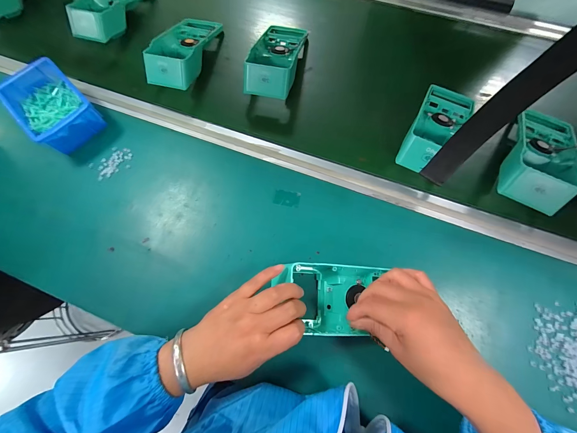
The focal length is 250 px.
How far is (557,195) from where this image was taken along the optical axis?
33.4cm

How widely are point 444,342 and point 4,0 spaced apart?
3.184 ft

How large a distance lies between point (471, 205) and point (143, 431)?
50.1 cm

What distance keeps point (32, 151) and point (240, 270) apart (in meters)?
0.405

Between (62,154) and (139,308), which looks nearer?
(139,308)

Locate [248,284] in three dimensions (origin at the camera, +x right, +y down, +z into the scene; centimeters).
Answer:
(-4.3, 7.4, 27.3)

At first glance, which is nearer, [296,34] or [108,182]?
[108,182]

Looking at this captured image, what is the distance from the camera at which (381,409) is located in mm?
283

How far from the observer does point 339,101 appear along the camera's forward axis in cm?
71.0

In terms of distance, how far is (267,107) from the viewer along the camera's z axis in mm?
444

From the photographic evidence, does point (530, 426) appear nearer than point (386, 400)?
Yes

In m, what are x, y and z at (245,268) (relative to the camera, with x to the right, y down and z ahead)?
(-0.061, 0.074, 0.360)

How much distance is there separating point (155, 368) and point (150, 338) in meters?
0.056

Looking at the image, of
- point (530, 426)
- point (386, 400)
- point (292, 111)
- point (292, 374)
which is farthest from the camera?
point (292, 111)

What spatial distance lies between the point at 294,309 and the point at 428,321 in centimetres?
12.5

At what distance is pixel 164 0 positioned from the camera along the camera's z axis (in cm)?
59.1

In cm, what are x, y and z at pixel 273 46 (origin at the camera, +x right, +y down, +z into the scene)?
(-2.7, -31.8, 46.7)

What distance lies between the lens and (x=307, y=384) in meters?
0.316

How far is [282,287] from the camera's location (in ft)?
0.859

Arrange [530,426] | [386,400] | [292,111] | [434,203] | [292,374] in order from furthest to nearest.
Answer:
[292,111] > [434,203] > [292,374] > [386,400] > [530,426]

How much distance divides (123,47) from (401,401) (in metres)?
0.744

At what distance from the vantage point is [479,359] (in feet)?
0.714

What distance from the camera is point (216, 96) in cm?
47.1
